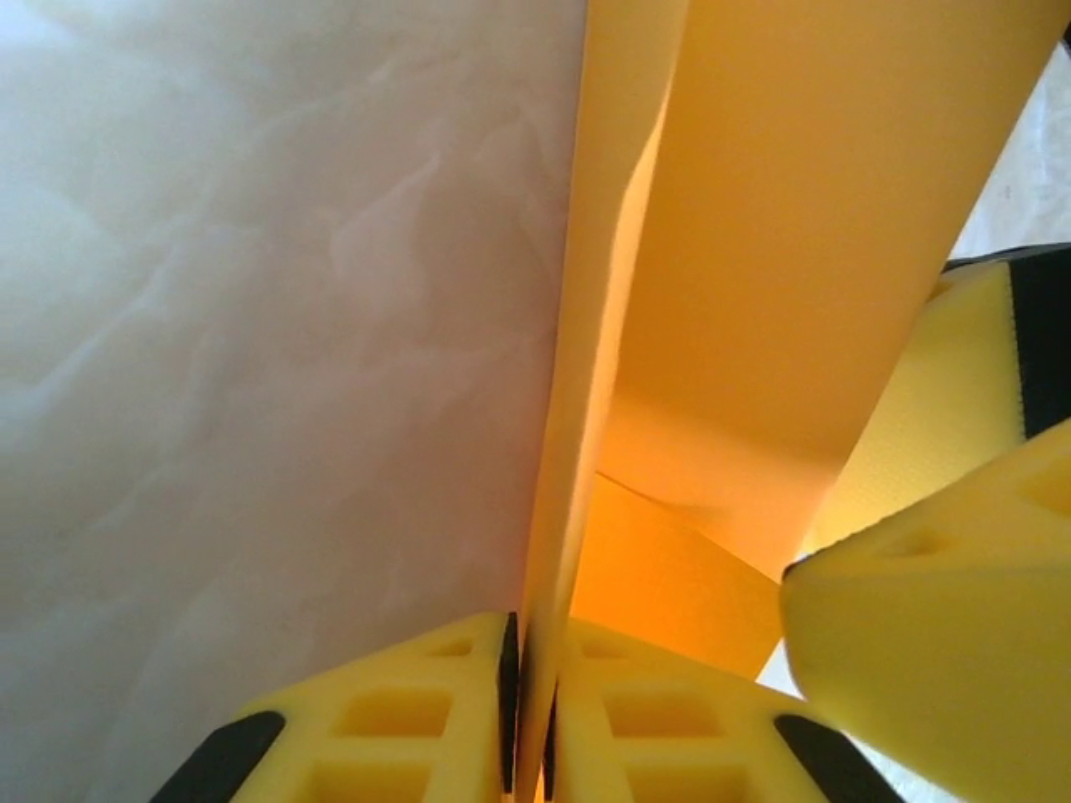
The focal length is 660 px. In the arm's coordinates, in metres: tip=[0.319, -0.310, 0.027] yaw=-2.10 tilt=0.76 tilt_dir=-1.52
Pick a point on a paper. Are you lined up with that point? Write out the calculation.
Paper: pixel (804, 251)
Where the gripper would land if it went straight down: (487, 623)
Error right in the image ≈ 0.050 m
Error up in the image ≈ 0.059 m
Image right, in the arm's axes = (cos(yaw), sin(yaw)) = (cos(-2.10), sin(-2.10)) = (-0.505, -0.863)
Image up, in the arm's axes = (-sin(yaw), cos(yaw)) = (0.863, -0.505)
Move = error right × image right + error up × image up = 0.050 × (-0.505, -0.863) + 0.059 × (0.863, -0.505) = (0.026, -0.073) m
Target = tip + move = (0.319, -0.310) + (0.026, -0.073) = (0.345, -0.383) m
Distance to move = √(0.026² + (-0.073)²) = 0.077 m
Lined up (within 0.02 m)? 0.077 ≥ 0.02, so no
